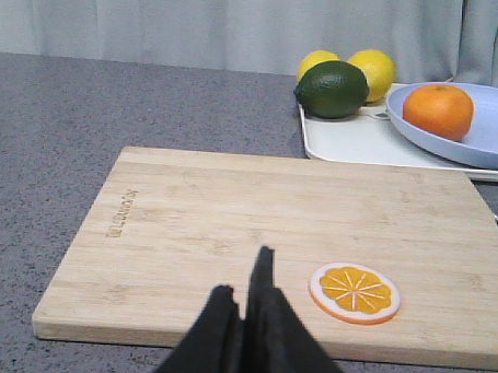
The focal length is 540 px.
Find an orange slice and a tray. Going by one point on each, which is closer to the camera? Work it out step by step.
Orange slice: at (352, 292), depth ≈ 34.3 cm
Tray: at (362, 139), depth ≈ 60.5 cm
Depths: 34.3 < 60.5
Answer: orange slice
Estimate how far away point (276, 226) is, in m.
0.410
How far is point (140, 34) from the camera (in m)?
0.771
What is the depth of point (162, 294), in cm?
33.5
